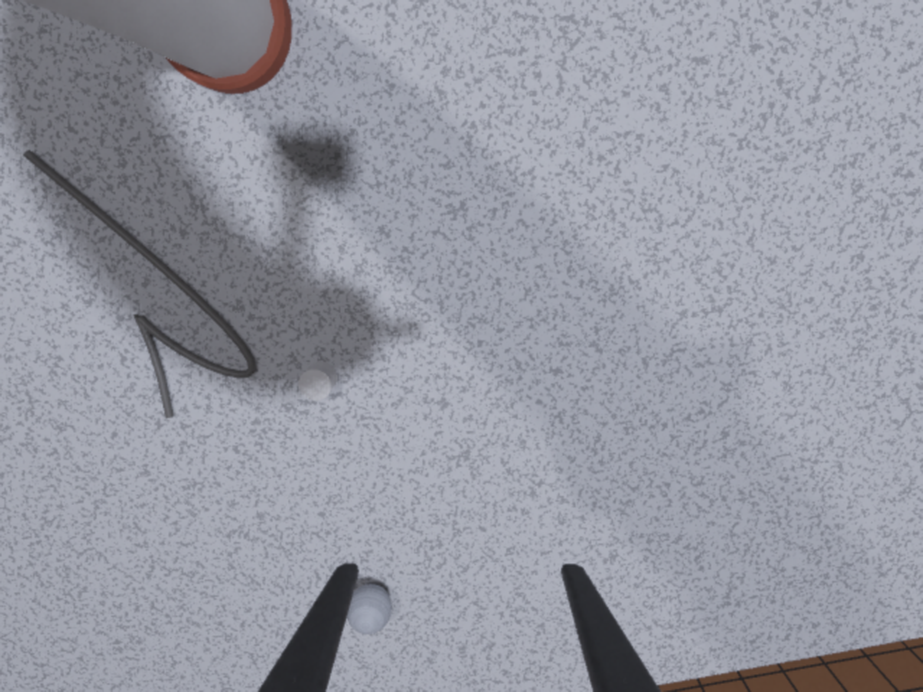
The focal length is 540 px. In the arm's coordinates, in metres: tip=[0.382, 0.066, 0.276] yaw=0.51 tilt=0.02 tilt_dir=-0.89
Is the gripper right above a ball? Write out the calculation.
Ball: at (369, 609)
Where the gripper would land: (459, 320)
Offset right in the picture ≈ -0.076 m
Offset up in the picture ≈ -0.242 m
Picture right, in the arm's axes = (cos(yaw), sin(yaw)) = (cos(0.51), sin(0.51)) = (0.873, 0.488)
Picture up, in the arm's axes = (-sin(yaw), cos(yaw)) = (-0.488, 0.873)
Move = offset right × picture right + offset up × picture up = -0.076 × (0.873, 0.488) + (-0.242) × (-0.488, 0.873) = (0.052, -0.248) m
Target = tip + move = (0.382, 0.066) + (0.052, -0.248) = (0.434, -0.182) m
Length of the move = √(0.052² + (-0.248)²) = 0.253 m
Lined up (within 0.02 m)? 0.253 ≥ 0.02, so no
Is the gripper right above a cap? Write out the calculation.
Cap: at (318, 381)
Where the gripper would land: (459, 320)
Offset right in the picture ≈ -0.109 m
Offset up in the picture ≈ -0.043 m
Picture right, in the arm's axes = (cos(yaw), sin(yaw)) = (cos(0.51), sin(0.51)) = (0.873, 0.488)
Picture up, in the arm's axes = (-sin(yaw), cos(yaw)) = (-0.488, 0.873)
Move = offset right × picture right + offset up × picture up = -0.109 × (0.873, 0.488) + (-0.043) × (-0.488, 0.873) = (-0.074, -0.091) m
Target = tip + move = (0.382, 0.066) + (-0.074, -0.091) = (0.308, -0.025) m
Length of the move = √((-0.074)² + (-0.091)²) = 0.117 m
Lined up (within 0.02 m)? 0.117 ≥ 0.02, so no
